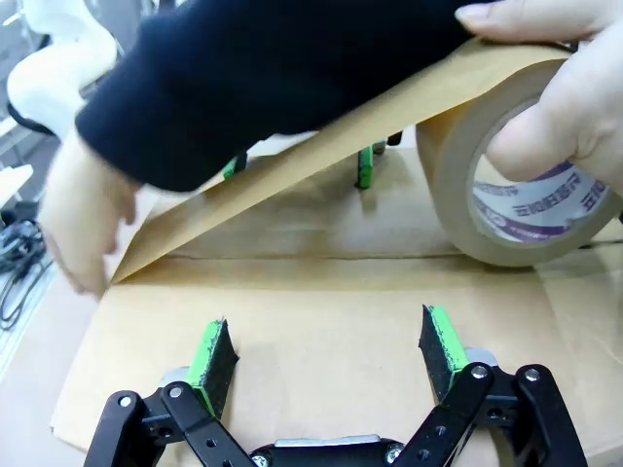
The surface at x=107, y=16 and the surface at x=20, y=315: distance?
Somewhere around 4309 mm.

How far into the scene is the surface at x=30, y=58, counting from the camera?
Around 397 mm.

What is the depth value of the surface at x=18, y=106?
I'd estimate 406 mm.

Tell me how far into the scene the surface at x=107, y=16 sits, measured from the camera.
Looks like 3130 mm.

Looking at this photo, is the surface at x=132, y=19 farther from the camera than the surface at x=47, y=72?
yes

